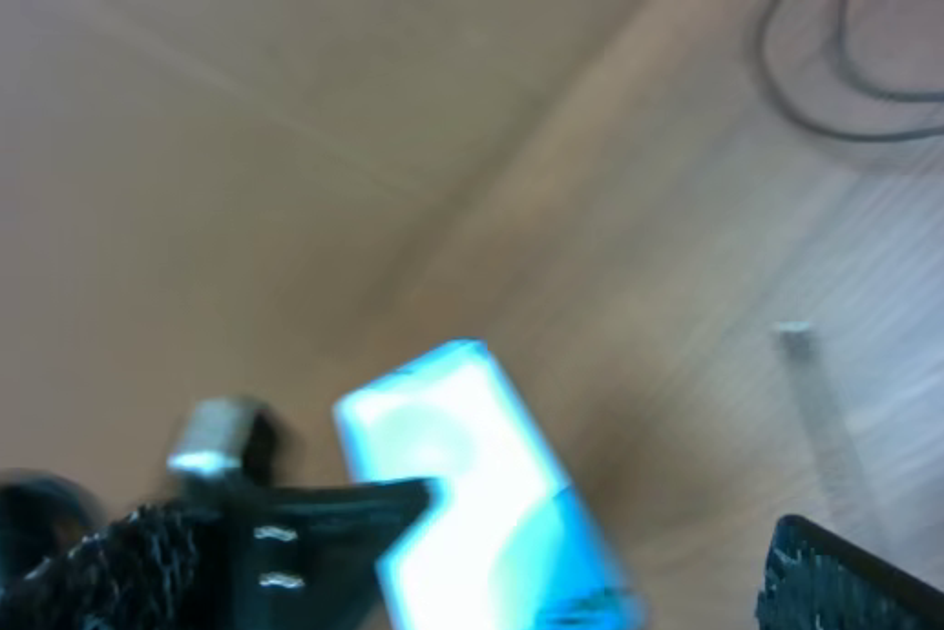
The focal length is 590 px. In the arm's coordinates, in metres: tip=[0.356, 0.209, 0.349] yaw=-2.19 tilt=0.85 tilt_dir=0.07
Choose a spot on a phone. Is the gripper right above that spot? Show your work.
Phone: at (501, 577)
Spot straight below the gripper: (807, 467)
Error right in the image ≈ -0.070 m
Error up in the image ≈ -0.033 m
Image right, in the arm's axes = (cos(yaw), sin(yaw)) = (cos(-2.19), sin(-2.19)) = (-0.580, -0.814)
Image up, in the arm's axes = (-sin(yaw), cos(yaw)) = (0.814, -0.580)
Move = error right · image right + error up · image up = -0.070 · (-0.580, -0.814) + (-0.033) · (0.814, -0.580) = (0.014, 0.076) m
Goal = tip + move = (0.356, 0.209) + (0.014, 0.076) = (0.370, 0.285) m
Length of the move = √(0.014² + 0.076²) = 0.077 m
Lined up (within 0.02 m)? 0.077 ≥ 0.02, so no
